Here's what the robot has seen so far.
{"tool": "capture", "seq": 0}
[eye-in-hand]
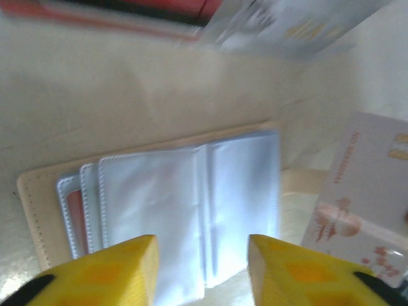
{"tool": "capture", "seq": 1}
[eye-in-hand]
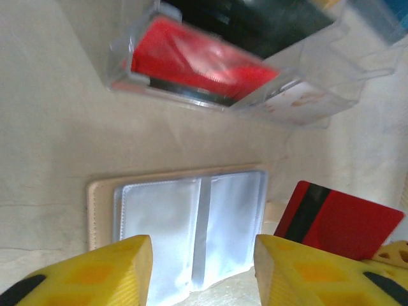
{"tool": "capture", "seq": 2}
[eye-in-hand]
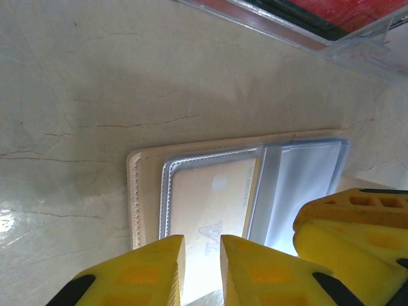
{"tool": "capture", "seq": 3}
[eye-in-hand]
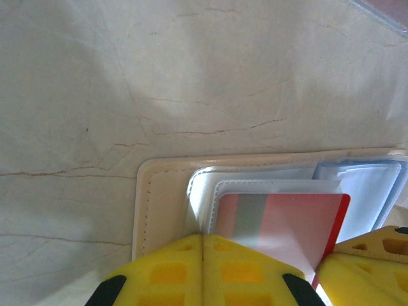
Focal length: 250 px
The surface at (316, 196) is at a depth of 9.3 cm.
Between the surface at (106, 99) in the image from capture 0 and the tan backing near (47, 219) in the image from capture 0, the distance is 6.2 cm.
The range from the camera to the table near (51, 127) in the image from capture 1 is 12.7 cm.
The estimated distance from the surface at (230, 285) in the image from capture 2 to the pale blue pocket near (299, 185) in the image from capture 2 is 12.0 cm.
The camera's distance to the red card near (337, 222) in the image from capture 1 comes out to 15.4 cm.
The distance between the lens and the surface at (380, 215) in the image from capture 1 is 13.8 cm.
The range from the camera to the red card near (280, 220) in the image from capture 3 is 9.5 cm.
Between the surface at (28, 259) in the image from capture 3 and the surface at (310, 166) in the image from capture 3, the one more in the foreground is the surface at (28, 259) in the image from capture 3.
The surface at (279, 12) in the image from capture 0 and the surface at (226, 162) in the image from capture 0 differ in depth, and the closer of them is the surface at (279, 12) in the image from capture 0.
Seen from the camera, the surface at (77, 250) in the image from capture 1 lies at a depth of 14.6 cm.
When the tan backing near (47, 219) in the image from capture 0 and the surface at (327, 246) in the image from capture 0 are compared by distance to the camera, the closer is the tan backing near (47, 219) in the image from capture 0.
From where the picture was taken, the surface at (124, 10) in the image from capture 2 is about 8.7 cm away.
